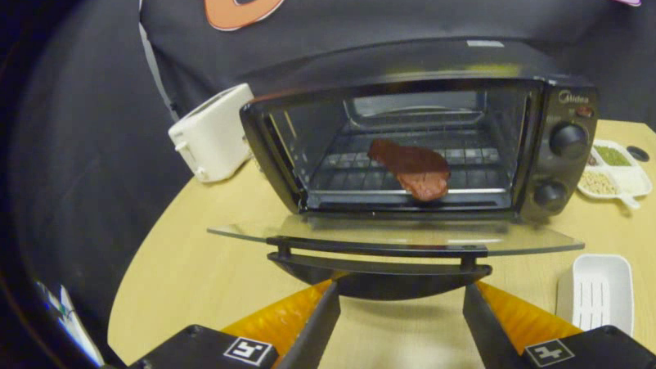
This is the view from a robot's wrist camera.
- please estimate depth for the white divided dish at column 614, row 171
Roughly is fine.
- I'd estimate 21 cm.
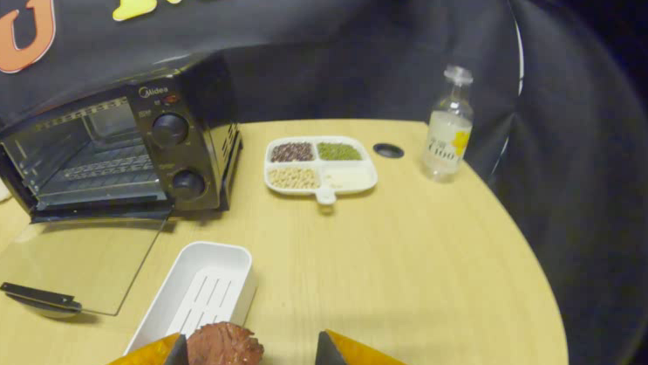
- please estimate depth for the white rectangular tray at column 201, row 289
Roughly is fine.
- I'd estimate 23 cm.
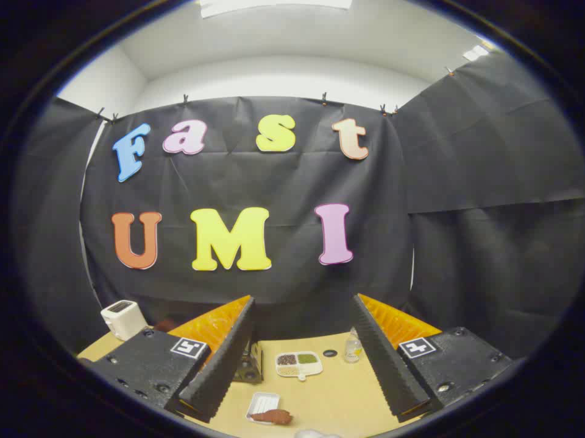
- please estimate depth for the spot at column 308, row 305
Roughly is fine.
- I'd estimate 81 cm.
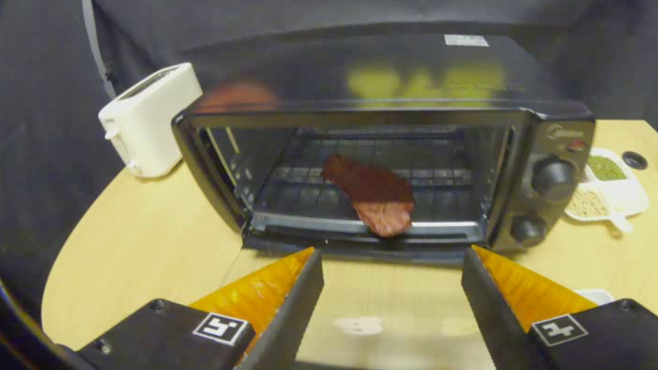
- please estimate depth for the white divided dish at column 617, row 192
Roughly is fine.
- I'd estimate 26 cm.
